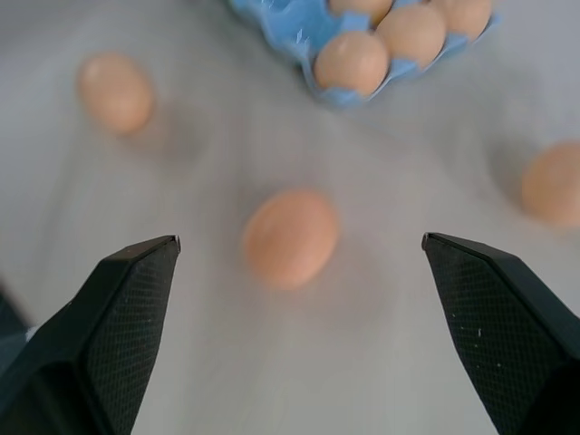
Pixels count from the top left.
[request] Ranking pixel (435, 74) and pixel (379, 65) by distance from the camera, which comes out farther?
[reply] pixel (435, 74)
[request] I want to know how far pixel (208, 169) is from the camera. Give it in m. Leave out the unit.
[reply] 0.21
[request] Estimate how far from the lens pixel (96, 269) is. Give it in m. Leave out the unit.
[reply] 0.07
